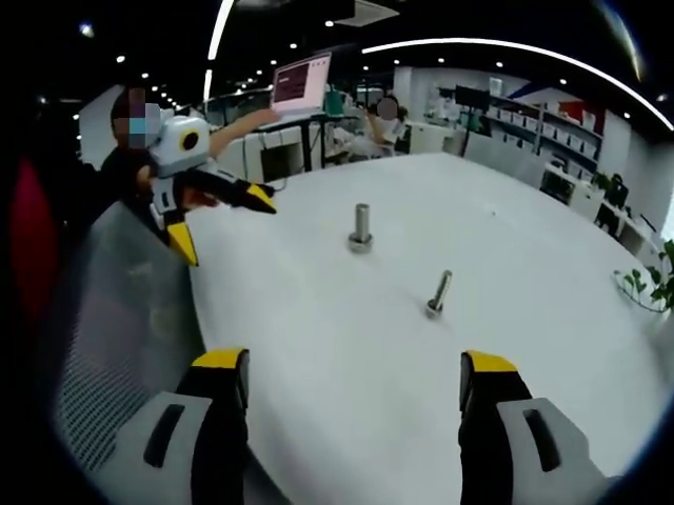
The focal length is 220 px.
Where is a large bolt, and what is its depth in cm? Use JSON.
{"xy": [361, 239], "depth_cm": 30.9}
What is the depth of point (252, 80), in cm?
320.6
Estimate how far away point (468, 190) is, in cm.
54.3
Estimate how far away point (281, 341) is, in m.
0.20
